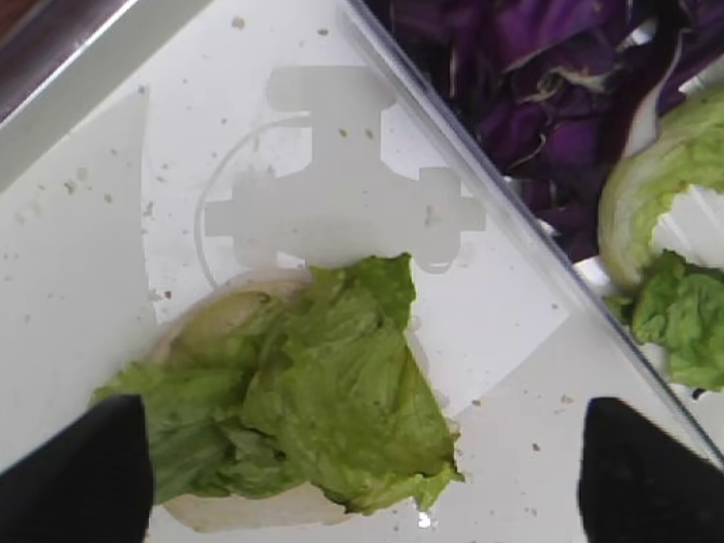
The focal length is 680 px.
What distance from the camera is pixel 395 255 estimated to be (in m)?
0.23

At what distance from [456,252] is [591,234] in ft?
0.14

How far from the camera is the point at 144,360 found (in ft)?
0.76

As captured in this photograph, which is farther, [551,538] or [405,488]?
[551,538]

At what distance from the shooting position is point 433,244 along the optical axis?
0.23m

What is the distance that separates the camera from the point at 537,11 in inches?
7.25

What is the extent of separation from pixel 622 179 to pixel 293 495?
0.15 metres

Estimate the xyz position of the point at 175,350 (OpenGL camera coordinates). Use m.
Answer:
(-0.059, -0.025, -0.217)

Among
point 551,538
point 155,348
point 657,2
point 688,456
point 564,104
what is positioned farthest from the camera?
point 551,538

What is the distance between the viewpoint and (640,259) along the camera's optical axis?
0.712 ft

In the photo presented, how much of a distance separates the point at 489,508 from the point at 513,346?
0.06m

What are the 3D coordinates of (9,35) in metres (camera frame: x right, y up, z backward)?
(-0.091, 0.060, -0.177)

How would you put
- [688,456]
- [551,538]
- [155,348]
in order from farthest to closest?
[551,538]
[155,348]
[688,456]

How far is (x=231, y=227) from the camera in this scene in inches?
8.72

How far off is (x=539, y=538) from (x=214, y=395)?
133mm

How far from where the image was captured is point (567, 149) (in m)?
0.21

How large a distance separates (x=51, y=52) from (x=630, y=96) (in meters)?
0.16

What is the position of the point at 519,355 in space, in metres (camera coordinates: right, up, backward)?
(0.054, -0.029, -0.236)

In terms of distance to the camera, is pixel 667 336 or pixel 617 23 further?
pixel 667 336

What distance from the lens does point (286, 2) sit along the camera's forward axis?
0.21m

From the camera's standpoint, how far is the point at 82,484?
0.10 m

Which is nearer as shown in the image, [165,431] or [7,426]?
[165,431]

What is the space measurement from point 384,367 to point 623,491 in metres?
0.10
